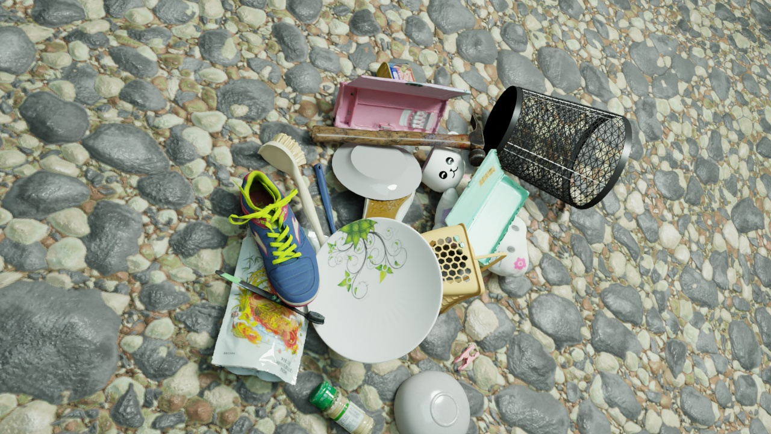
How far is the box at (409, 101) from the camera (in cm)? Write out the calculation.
Endpoints: (340, 83), (461, 96)
Real size ≈ 23.5 cm
Apparent size = sqrt((461 - 340)^2 + (96 - 83)^2) = 122 px
Focal length ≈ 550 px
Depth = focal length * real size / apparent size = 550 * 23.5 / 122 = 105.9 cm
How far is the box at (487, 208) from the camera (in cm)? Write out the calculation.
Endpoints: (495, 149), (446, 225)
Real size ≈ 16.8 cm
Apparent size = sqrt((495 - 446)^2 + (225 - 149)^2) = 90 px
Depth = focal length * real size / apparent size = 550 * 16.8 / 90 = 102.7 cm
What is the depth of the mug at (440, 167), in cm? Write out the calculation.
Endpoints: (442, 147), (442, 192)
Real size ≈ 9.0 cm
Apparent size = 192 - 147 = 45 px
Depth = focal length * real size / apparent size = 550 * 9.0 / 45 = 110.0 cm
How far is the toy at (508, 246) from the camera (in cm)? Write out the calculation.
Endpoints: (434, 225), (531, 266)
Real size ≈ 20.7 cm
Apparent size = sqrt((531 - 434)^2 + (266 - 225)^2) = 105 px
Depth = focal length * real size / apparent size = 550 * 20.7 / 105 = 108.4 cm
